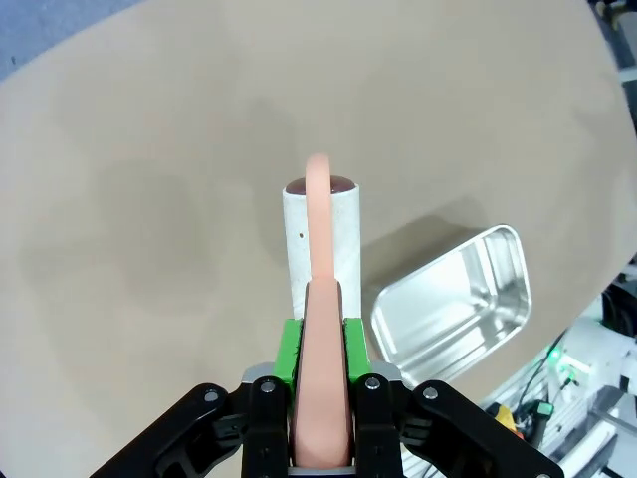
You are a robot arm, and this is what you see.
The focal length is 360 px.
[request] How far is the table at 150,198 from the pan at 453,304?
1: 340 millimeters
2: 177 millimeters
[reply] 1
[request] the depth at the white roll at 346,249?
1: 191 millimeters
2: 368 millimeters
[reply] 1
[request] Tell me which of the pan at 453,304 and the table at 150,198 sits nearer to the lens.
1: the table
2: the pan
[reply] 1
